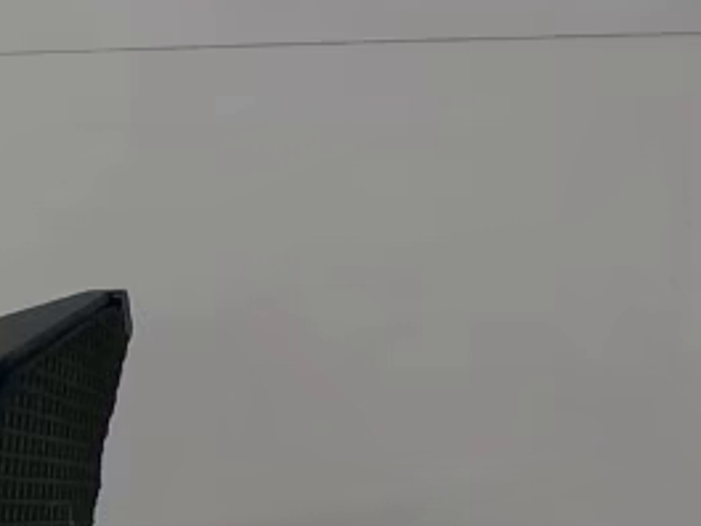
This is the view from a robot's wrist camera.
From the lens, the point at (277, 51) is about 330 millimetres away.
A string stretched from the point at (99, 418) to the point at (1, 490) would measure 24 millimetres.
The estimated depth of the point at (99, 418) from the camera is 96 millimetres.
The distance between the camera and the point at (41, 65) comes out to 314 millimetres.
